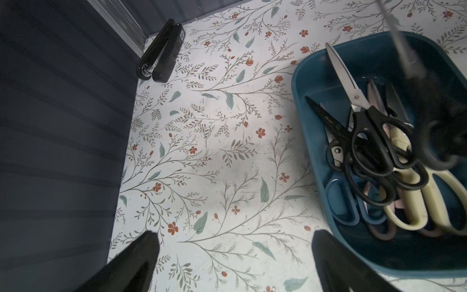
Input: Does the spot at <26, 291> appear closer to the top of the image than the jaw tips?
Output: No.
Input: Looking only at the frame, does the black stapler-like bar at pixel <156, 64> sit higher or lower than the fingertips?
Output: The black stapler-like bar at pixel <156, 64> is higher in the frame.
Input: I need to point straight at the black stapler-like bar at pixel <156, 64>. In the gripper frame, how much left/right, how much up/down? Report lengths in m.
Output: To line the gripper up with the black stapler-like bar at pixel <156, 64> in its own frame, it should move 0.182 meters left and 0.073 meters up.
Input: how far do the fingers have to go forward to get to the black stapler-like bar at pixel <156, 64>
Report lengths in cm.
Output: Close to 36.4 centimeters.
